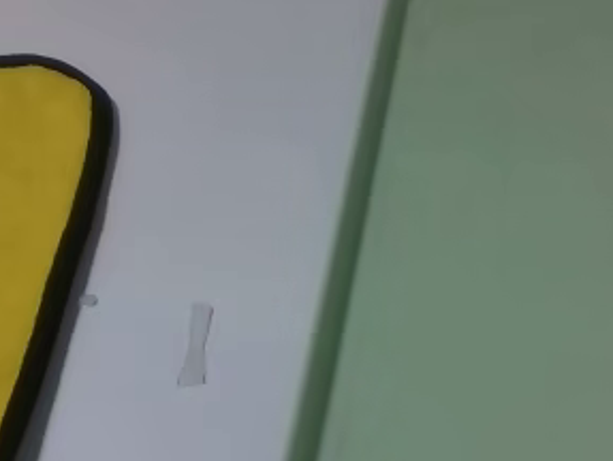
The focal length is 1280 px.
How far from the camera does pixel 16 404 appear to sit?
18.39 inches

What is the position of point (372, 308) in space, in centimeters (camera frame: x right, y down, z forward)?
(2.6, 3.0, 49.8)

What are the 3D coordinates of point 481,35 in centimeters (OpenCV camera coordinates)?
(8.2, -9.1, 61.6)

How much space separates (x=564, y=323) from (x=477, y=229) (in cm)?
5.9

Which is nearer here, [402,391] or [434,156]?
[402,391]

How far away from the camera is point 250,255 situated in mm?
523

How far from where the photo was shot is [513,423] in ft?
1.50

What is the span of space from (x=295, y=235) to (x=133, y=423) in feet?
0.36

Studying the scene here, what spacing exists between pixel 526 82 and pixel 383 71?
64mm

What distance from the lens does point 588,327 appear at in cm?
48.6

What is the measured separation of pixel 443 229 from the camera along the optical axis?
52.7 cm

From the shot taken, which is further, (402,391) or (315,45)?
(315,45)

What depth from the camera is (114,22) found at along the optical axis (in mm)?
641

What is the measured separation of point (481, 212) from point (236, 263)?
0.339 feet

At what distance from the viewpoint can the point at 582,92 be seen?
582 millimetres

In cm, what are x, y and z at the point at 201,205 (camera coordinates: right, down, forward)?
(-4.4, -1.0, 54.5)

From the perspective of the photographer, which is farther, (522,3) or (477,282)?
(522,3)

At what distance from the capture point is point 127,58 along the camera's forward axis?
2.034ft

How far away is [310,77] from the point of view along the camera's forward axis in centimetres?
60.2

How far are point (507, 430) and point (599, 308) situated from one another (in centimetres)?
6.8

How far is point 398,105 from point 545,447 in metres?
0.19
